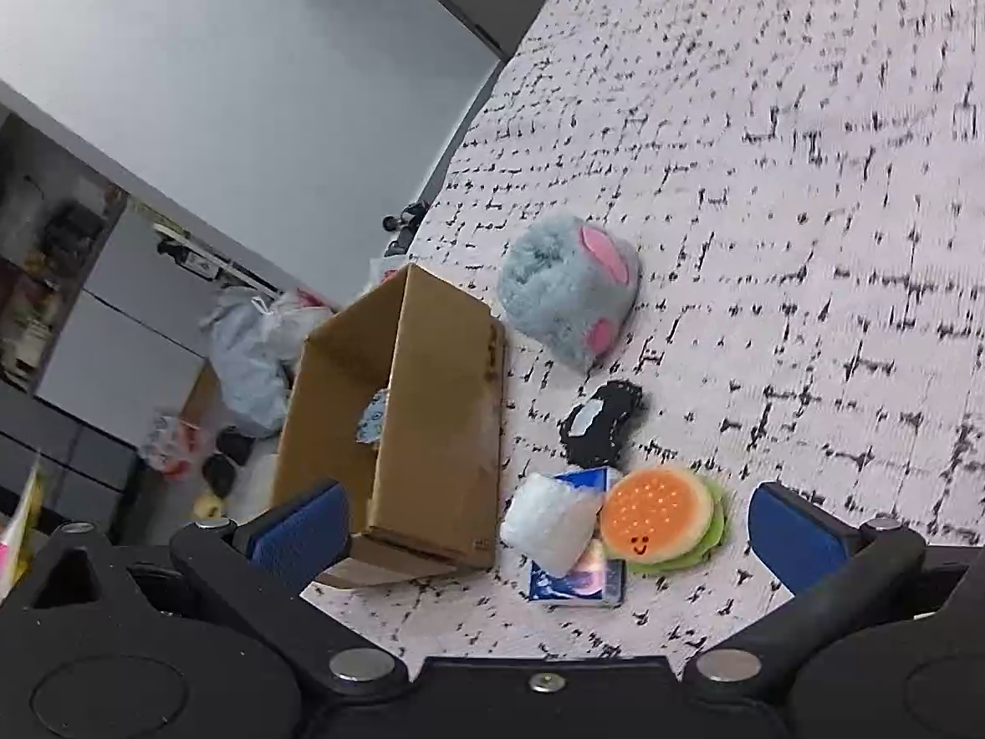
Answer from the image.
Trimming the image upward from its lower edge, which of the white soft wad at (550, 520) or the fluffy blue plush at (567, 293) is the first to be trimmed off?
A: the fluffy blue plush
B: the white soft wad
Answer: B: the white soft wad
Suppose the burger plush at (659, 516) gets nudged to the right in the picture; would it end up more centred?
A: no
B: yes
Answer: A: no
